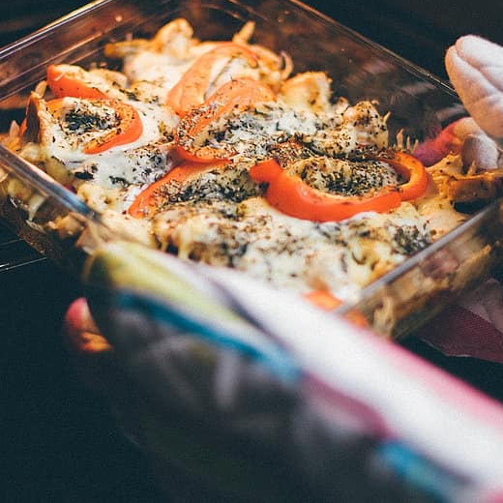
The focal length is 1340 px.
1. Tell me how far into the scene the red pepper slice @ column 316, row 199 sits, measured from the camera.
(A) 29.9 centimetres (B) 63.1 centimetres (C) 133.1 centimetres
B
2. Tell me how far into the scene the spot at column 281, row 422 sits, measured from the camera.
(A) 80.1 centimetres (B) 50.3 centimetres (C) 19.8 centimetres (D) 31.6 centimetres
B
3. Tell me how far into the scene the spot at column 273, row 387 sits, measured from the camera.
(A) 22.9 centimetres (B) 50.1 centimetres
B
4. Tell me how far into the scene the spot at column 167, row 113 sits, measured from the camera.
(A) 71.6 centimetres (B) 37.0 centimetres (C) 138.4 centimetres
A
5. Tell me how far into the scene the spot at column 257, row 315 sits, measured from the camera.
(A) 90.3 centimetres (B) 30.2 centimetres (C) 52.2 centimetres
C
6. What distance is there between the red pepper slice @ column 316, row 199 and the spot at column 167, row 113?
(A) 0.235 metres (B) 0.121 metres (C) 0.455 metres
B
